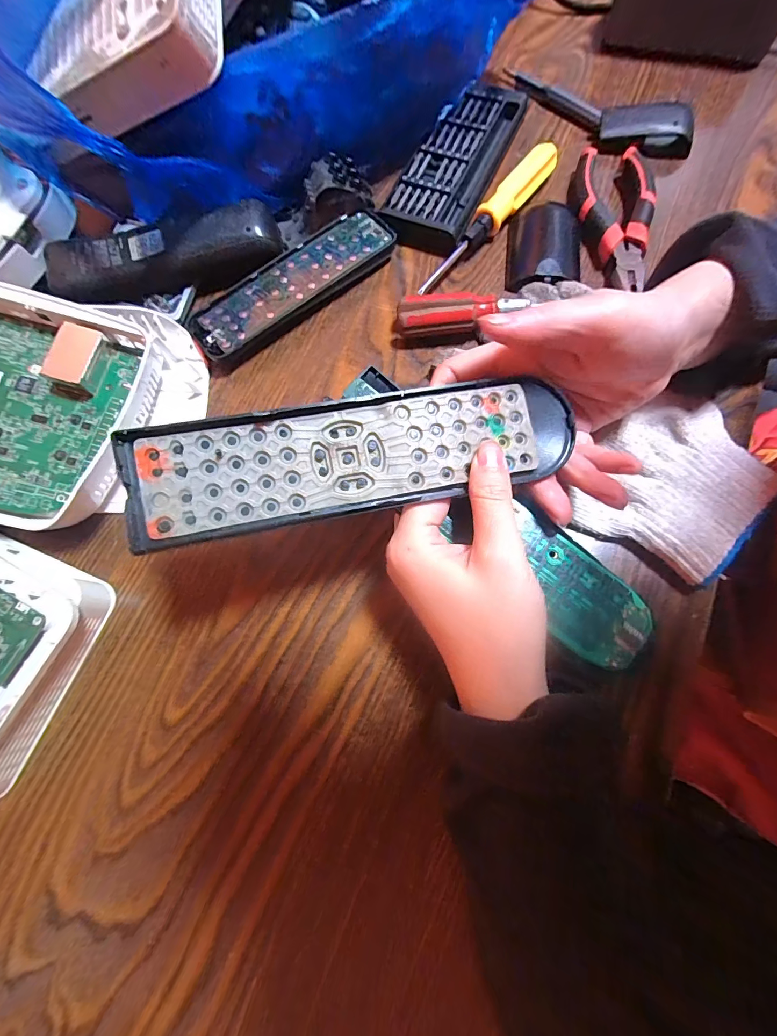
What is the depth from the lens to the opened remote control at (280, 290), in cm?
27.7
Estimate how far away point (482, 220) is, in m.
0.272
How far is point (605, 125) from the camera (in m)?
0.302
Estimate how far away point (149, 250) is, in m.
0.260
